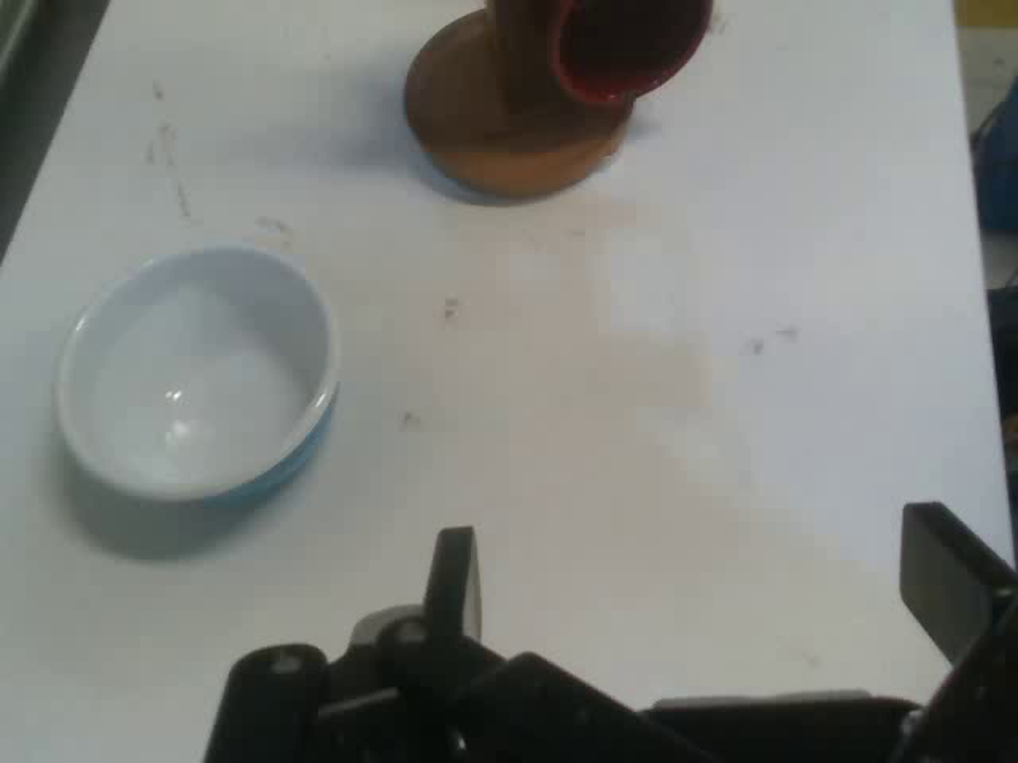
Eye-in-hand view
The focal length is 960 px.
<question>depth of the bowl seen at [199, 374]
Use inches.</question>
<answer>21.5</answer>
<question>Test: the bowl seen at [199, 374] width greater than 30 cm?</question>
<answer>no</answer>
